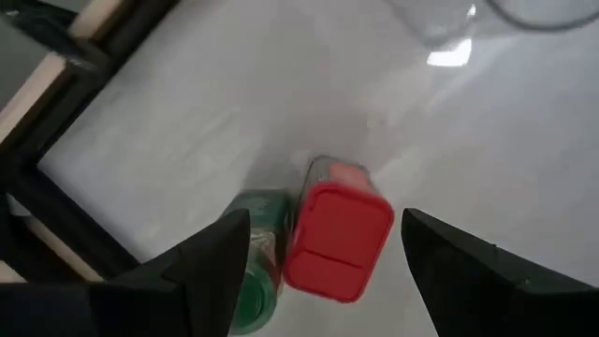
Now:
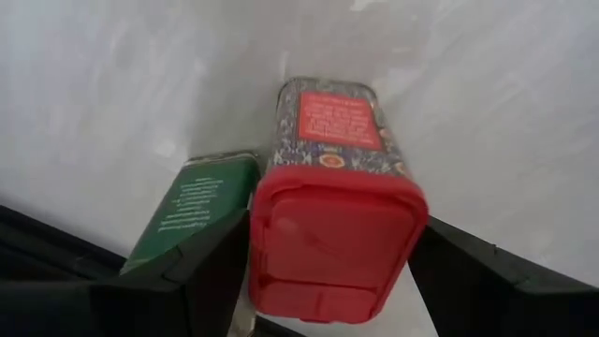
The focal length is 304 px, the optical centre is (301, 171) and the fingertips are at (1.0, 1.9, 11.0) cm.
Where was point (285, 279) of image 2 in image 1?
[311, 250]
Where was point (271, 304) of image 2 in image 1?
[296, 270]
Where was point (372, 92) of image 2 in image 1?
[370, 172]
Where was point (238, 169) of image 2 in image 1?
[279, 198]
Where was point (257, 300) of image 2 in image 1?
[288, 266]
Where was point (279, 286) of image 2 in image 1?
[305, 254]
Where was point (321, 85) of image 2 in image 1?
[339, 161]
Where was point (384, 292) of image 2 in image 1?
[368, 272]
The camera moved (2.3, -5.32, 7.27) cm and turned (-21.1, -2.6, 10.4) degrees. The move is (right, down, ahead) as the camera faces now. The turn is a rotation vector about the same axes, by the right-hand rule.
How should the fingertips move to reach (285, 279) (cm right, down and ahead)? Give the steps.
Same point in image 1: (311, 250)
Lens distortion: small
With the camera's turn undone = (311, 250) rotated by (21.1, 2.6, -10.4) degrees = (328, 133)
Shift in y = 133 - 279 = -146 px
Pixels from centre = 133 - 171 = -38 px
Depth = (focal length * move down - pixels from centre * move ahead) / shift = (304 * (-5.32) - (-38) * 7.27) / (-146) = (-1617.28 - (-276.26)) / (-146) = -1341.02 / (-146) = 9.2 cm
Right of the camera = (x - centre x) * depth / focal length = (285 - 301) * 9.2 / 304 = -0.5 cm
Down from the camera = (y - centre y) * depth / focal length = (279 - 171) * 9.2 / 304 = 3.3 cm
Offset = (right, down, depth) - fingertips = (-0.5, 3.3, 9.2) - (1.0, 1.9, 11.0) = (-1.5, 1.4, -1.8) cm
Would the fingertips close on that exact spot? yes
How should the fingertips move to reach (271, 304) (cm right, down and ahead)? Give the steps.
Same point in image 1: (296, 270)
Lens distortion: small
With the camera's turn undone = (296, 270) rotated by (21.1, 2.6, -10.4) degrees = (317, 153)
Shift in y = 153 - 304 = -151 px
Pixels from centre = 153 - 171 = -18 px
Depth = (focal length * move down - pixels from centre * move ahead) / shift = (304 * (-5.32) - (-18) * 7.27) / (-151) = (-1617.28 - (-130.86)) / (-151) = -1486.42 / (-151) = 9.8 cm
Right of the camera = (x - centre x) * depth / focal length = (271 - 301) * 9.8 / 304 = -1.0 cm
Down from the camera = (y - centre y) * depth / focal length = (304 - 171) * 9.8 / 304 = 4.3 cm
Offset = (right, down, depth) - fingertips = (-1.0, 4.3, 9.8) - (1.0, 1.9, 11.0) = (-2.0, 2.4, -1.2) cm
Would the fingertips close on that exact spot? no
